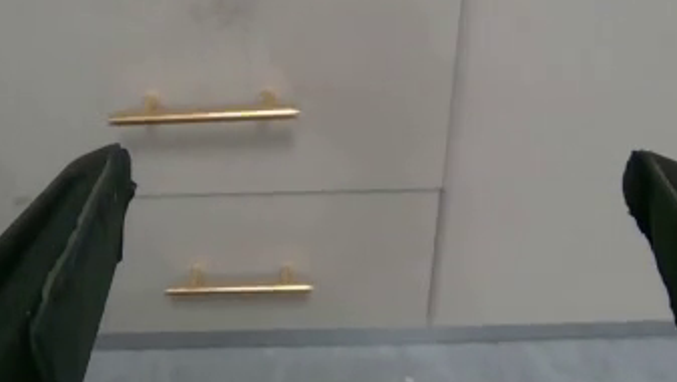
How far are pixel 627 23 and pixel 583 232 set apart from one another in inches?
9.70

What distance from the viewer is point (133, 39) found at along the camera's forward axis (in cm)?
50.9

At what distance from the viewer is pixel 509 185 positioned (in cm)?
63.2

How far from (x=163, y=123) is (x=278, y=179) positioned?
0.121 meters

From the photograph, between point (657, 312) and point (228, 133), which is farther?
point (657, 312)

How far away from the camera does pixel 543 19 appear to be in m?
0.506

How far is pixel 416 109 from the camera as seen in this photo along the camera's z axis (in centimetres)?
56.3

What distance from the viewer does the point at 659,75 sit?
54.5cm

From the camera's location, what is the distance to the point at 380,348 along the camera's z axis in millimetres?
800

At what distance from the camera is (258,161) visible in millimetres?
600

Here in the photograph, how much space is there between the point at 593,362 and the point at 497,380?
0.121 metres

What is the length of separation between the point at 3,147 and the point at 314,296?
36.1 cm

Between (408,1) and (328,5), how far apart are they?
60 millimetres

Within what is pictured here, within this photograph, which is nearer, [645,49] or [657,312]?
[645,49]

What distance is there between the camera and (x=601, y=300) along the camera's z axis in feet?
2.559

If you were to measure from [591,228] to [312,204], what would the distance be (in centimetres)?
28.8

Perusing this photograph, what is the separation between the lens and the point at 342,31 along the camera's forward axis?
507 millimetres

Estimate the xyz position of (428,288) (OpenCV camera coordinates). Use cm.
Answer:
(10.2, 11.1, 75.1)

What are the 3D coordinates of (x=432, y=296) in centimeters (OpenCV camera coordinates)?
(10.8, 12.2, 76.3)

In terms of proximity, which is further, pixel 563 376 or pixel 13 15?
pixel 563 376

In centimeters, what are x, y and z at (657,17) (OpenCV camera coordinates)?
(24.6, -13.4, 50.6)
